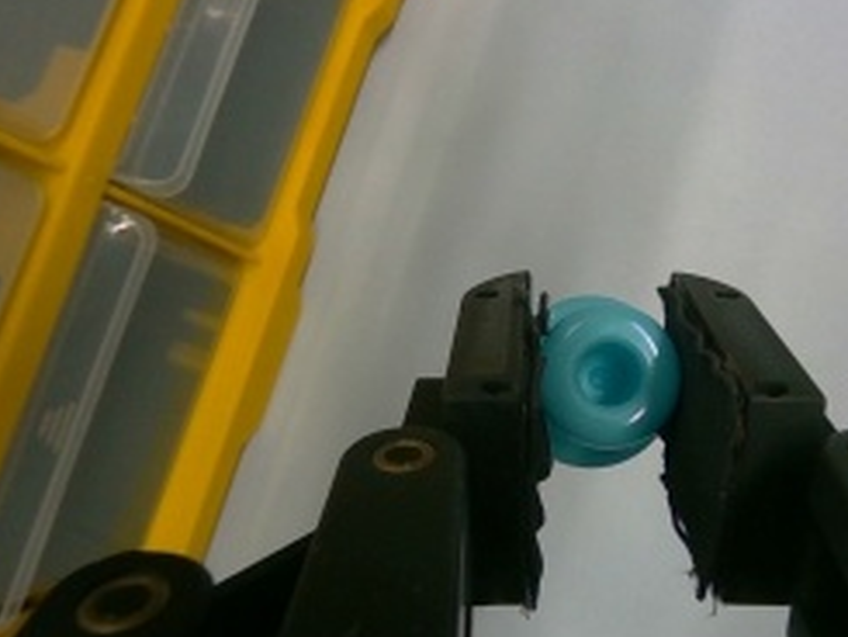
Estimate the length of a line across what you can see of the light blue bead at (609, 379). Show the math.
Real size ≈ 2.1 cm
Edge pixels: (602, 464), (617, 302)
Size in the image = √((617 - 602)² + (464 - 302)²) = 163 px
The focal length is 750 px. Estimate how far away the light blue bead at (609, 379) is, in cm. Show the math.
Distance from the camera = focal length · real size / size in the image = 750 · 2.1 / 163 = 9.7 cm
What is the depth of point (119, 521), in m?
0.242
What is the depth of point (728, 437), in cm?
8.0
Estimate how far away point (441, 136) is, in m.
0.297
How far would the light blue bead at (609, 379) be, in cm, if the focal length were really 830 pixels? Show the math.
Distance from the camera = focal length · real size / size in the image = 830 · 2.1 / 163 = 10.7 cm
